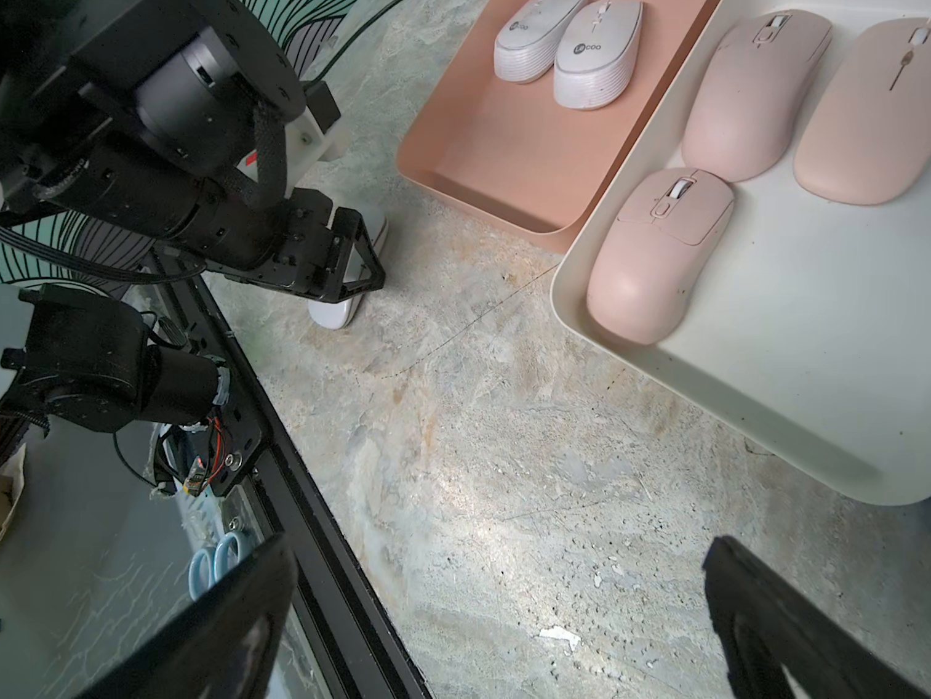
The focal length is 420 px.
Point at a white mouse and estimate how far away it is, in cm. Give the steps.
Location: (600, 43)
Edge pixels: (558, 46), (635, 59)
Apparent size = sqrt((635 - 558)^2 + (59 - 46)^2) = 78 px
Actual size: about 6.0 cm
Distance = focal length * actual size / apparent size = 420 * 6.0 / 78 = 32.3 cm
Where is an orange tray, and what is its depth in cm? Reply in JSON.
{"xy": [517, 158], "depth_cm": 34.8}
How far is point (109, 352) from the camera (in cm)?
30.8
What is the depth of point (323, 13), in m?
0.595
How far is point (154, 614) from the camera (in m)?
0.371
